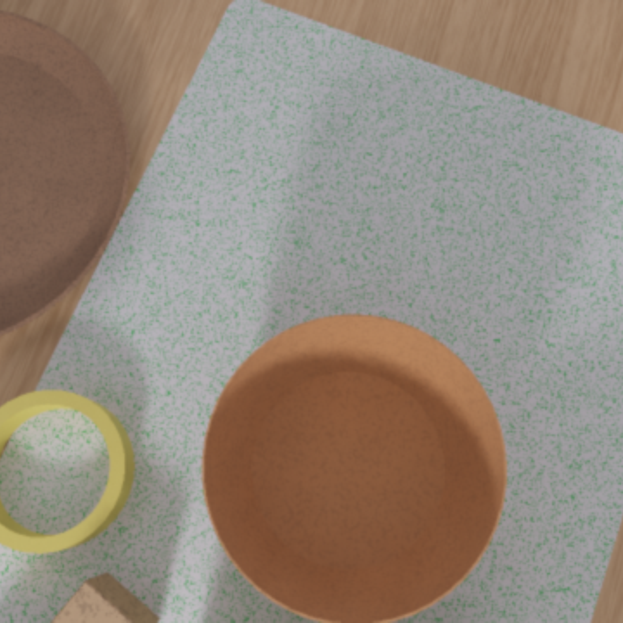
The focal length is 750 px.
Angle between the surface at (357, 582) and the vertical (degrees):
22
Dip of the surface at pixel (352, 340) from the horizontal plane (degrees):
78
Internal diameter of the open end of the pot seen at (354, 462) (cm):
15.3
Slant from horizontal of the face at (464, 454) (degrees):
72
